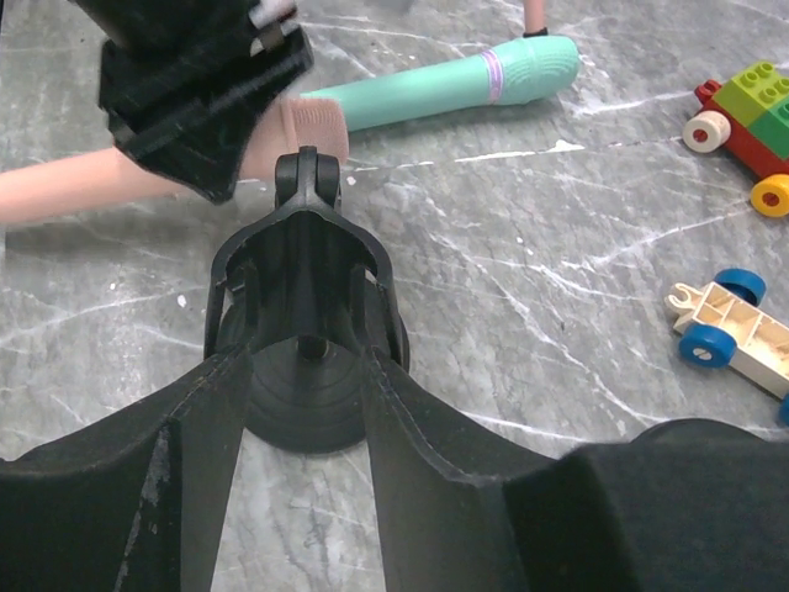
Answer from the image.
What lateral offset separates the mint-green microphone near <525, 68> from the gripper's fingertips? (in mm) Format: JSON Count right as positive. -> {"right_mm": 149}
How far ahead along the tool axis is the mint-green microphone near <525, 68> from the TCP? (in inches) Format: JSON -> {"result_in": 11.0}
